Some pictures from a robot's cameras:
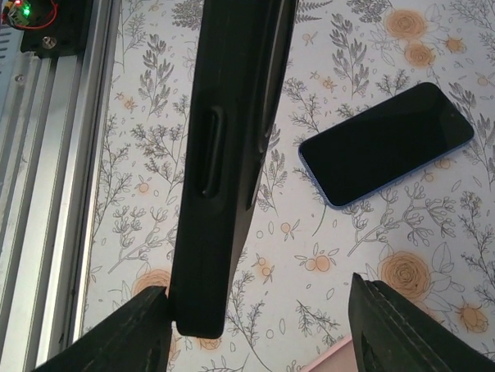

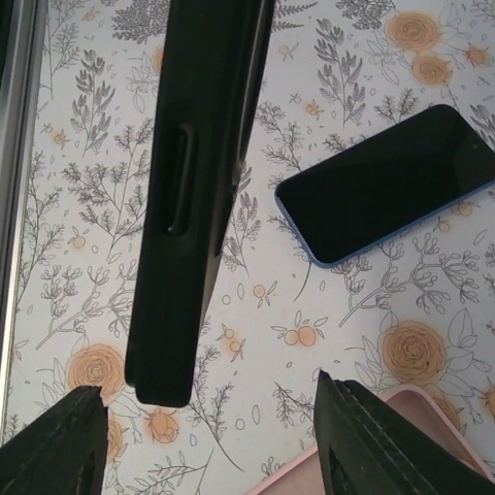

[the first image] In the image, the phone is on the right.
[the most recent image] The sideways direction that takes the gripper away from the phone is left.
